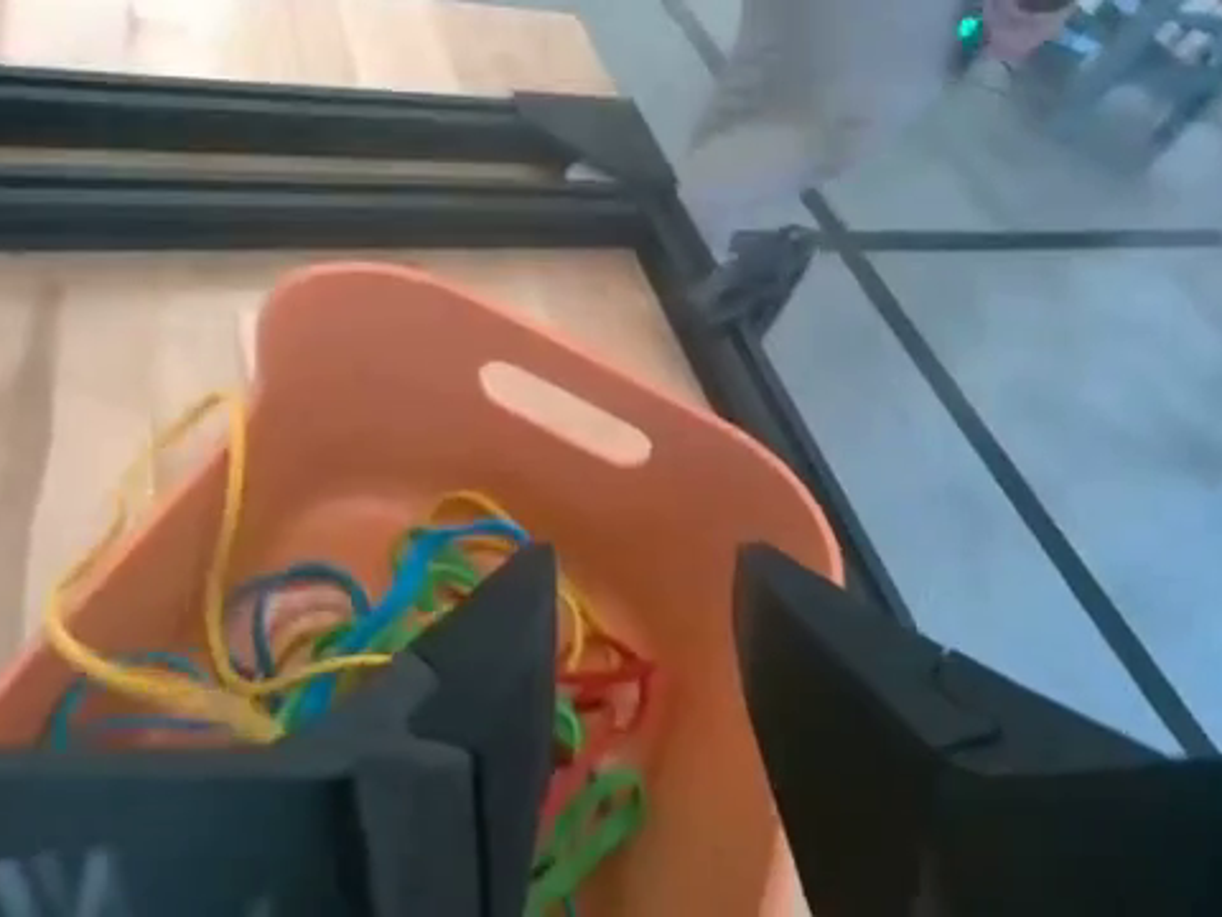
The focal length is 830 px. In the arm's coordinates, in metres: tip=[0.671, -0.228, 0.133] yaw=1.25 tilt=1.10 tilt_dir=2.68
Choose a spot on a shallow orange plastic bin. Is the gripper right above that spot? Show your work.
Shallow orange plastic bin: pixel (383, 431)
Spot straight below the gripper: (455, 864)
Gap right in the image: about -0.036 m
Gap up in the image: about 0.100 m
Image right, in the arm's axes = (cos(yaw), sin(yaw)) = (cos(1.25), sin(1.25)) = (0.315, 0.949)
Image up, in the arm's axes = (-sin(yaw), cos(yaw)) = (-0.949, 0.315)
Move = gap right * image right + gap up * image up = -0.036 * (0.315, 0.949) + 0.100 * (-0.949, 0.315) = (-0.106, -0.003) m
Target = tip + move = (0.671, -0.228) + (-0.106, -0.003) = (0.565, -0.231) m
Distance to move = sqrt((-0.106)^2 + (-0.003)^2) = 0.106 m
Lined up (within 0.02 m)? 0.106 >= 0.02, so no
